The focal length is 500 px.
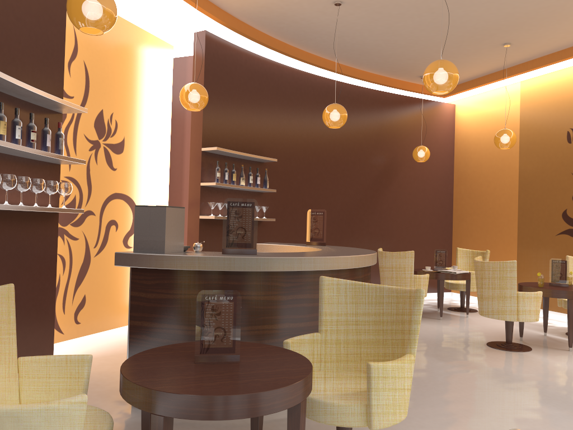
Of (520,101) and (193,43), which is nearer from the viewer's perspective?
(193,43)

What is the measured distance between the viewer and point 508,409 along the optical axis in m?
3.70

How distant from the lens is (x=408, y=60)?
792cm

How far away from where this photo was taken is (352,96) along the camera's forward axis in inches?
340

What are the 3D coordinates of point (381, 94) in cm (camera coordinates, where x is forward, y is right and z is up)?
(899, 173, 217)

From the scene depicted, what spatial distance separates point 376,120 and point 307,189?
203 centimetres

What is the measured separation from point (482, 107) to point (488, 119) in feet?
1.02

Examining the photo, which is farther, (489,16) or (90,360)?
(489,16)

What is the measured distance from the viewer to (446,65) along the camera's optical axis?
4.14 m

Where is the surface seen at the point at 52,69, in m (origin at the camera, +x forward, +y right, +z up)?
(4.20, -1.98, 1.23)

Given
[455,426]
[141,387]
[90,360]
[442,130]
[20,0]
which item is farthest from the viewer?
[442,130]

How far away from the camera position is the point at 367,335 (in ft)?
9.79

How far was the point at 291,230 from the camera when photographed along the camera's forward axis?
7.80 m

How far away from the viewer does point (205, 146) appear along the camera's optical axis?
6.40 metres

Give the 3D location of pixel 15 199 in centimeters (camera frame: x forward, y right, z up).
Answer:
(383, -209, 12)

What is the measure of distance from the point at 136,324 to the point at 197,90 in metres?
2.57

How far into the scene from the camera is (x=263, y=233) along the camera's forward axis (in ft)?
24.2

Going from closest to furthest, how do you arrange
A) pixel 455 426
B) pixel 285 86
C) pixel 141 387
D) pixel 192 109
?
1. pixel 141 387
2. pixel 455 426
3. pixel 192 109
4. pixel 285 86

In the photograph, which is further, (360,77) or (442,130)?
(442,130)

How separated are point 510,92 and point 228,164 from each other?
5.23 meters

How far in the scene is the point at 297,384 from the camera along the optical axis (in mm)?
2060

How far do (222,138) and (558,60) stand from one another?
505cm

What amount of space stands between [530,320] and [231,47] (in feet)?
16.6
